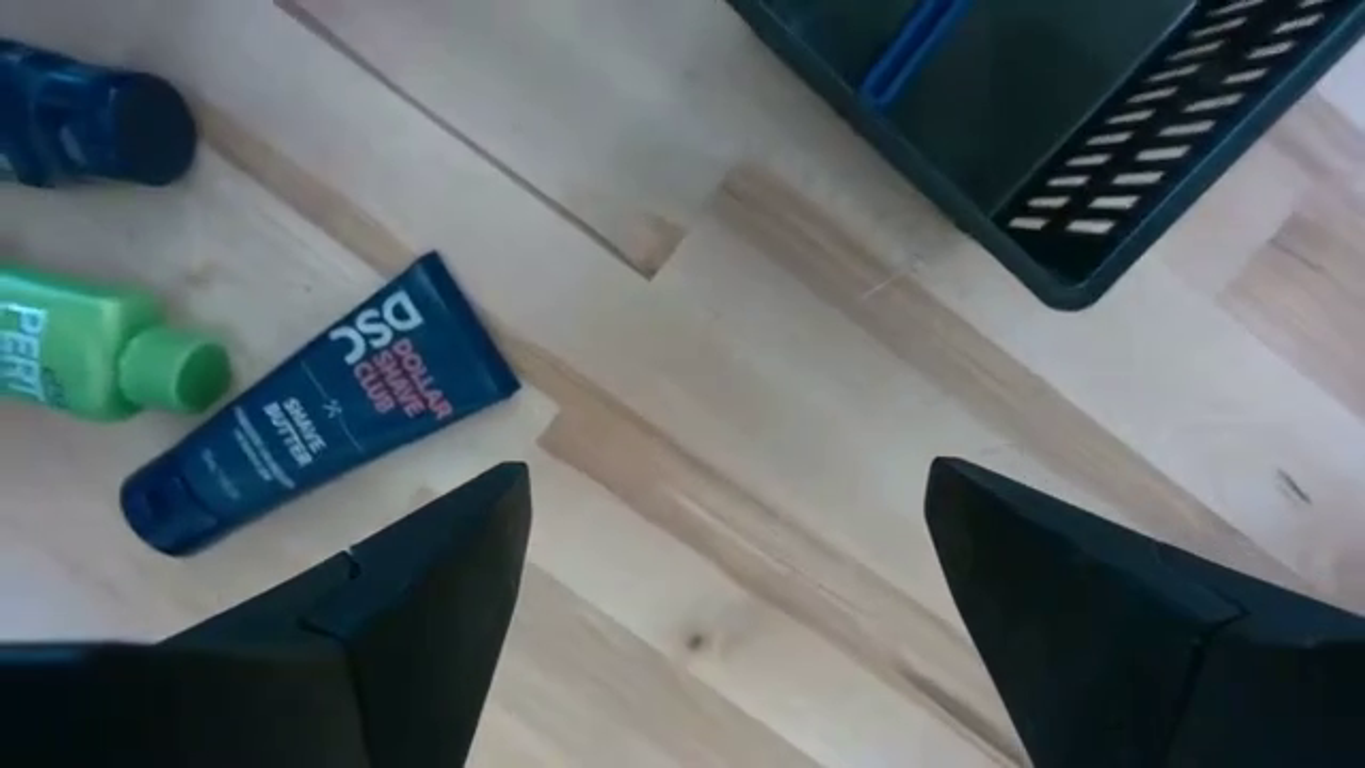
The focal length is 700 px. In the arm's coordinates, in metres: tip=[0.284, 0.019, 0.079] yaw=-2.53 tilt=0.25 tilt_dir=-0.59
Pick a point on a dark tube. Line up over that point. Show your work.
Dark tube: at (320, 406)
Spot straight below the gripper: (745, 409)
Error right in the picture ≈ -0.115 m
Error up in the picture ≈ 0.002 m
Picture right, in the arm's axes = (cos(yaw), sin(yaw)) = (cos(-2.53), sin(-2.53)) = (-0.819, -0.574)
Picture up, in the arm's axes = (-sin(yaw), cos(yaw)) = (0.574, -0.819)
Move = error right × picture right + error up × picture up = -0.115 × (-0.819, -0.574) + 0.002 × (0.574, -0.819) = (0.095, 0.064) m
New position = tip + move = (0.284, 0.019) + (0.095, 0.064) = (0.379, 0.083) m
Length of the move = √(0.095² + 0.064²) = 0.115 m
Already lined up (within 0.02 m)? 0.115 ≥ 0.02, so no
